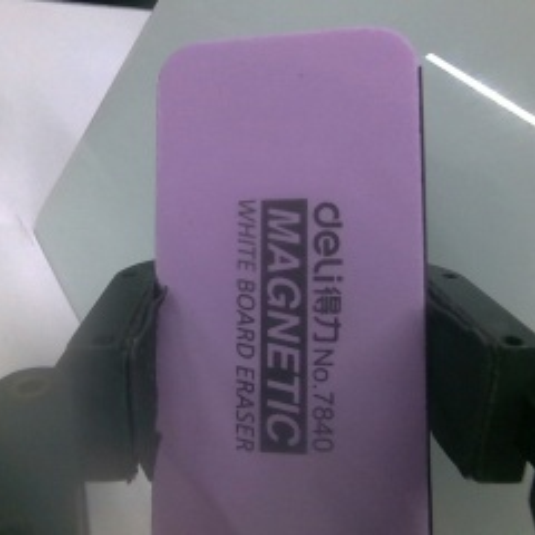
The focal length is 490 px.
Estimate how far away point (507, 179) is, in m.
0.119
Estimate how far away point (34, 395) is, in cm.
6.5
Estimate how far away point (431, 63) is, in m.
0.132
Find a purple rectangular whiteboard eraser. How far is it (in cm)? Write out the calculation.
Pixel: (290, 424)
Endpoints: (161, 281), (422, 281)
Span in pixels = 422 − 161 = 261 px
Actual span ≈ 4.6 cm
Depth = focal length × actual span / span in pixels = 490 × 4.6 / 261 = 8.6 cm
